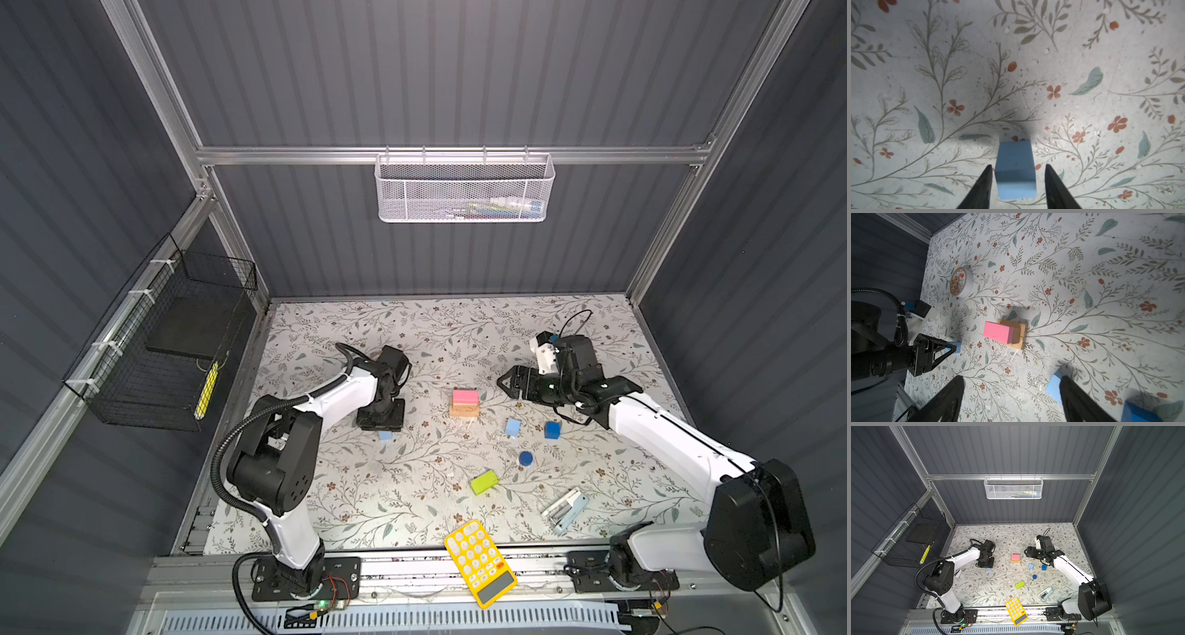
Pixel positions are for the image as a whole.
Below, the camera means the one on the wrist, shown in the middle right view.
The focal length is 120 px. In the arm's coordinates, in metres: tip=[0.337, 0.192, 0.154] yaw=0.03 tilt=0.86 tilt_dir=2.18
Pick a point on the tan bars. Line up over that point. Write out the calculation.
Tan bars: pixel (1023, 332)
Spot straight below the gripper: (1053, 359)
Offset right in the picture ~ -0.051 m
Offset up in the picture ~ 0.048 m
Picture right, in the arm's axes = (cos(yaw), sin(yaw)) = (cos(0.03), sin(0.03)) = (1.000, 0.030)
Picture up, in the arm's axes = (-sin(yaw), cos(yaw)) = (-0.030, 1.000)
Move = offset right * picture right + offset up * picture up = -0.051 * (1.000, 0.030) + 0.048 * (-0.030, 1.000) = (-0.052, 0.046) m
New position = tip + move = (0.337, 0.192) + (-0.052, 0.046) = (0.285, 0.238) m
Length of the move = sqrt((-0.052)**2 + 0.046**2) = 0.069 m
Lined up before the move (within 0.02 m)? 0.069 >= 0.02, so no
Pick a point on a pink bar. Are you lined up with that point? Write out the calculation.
Pink bar: pixel (996, 331)
Spot straight below the gripper: (1053, 359)
Offset right in the picture ~ -0.085 m
Offset up in the picture ~ 0.049 m
Picture right, in the arm's axes = (cos(yaw), sin(yaw)) = (cos(0.03), sin(0.03)) = (1.000, 0.030)
Picture up, in the arm's axes = (-sin(yaw), cos(yaw)) = (-0.030, 1.000)
Move = offset right * picture right + offset up * picture up = -0.085 * (1.000, 0.030) + 0.049 * (-0.030, 1.000) = (-0.086, 0.046) m
New position = tip + move = (0.337, 0.192) + (-0.086, 0.046) = (0.251, 0.238) m
Length of the move = sqrt((-0.086)**2 + 0.046**2) = 0.098 m
Lined up (within 0.02 m)? 0.098 >= 0.02, so no
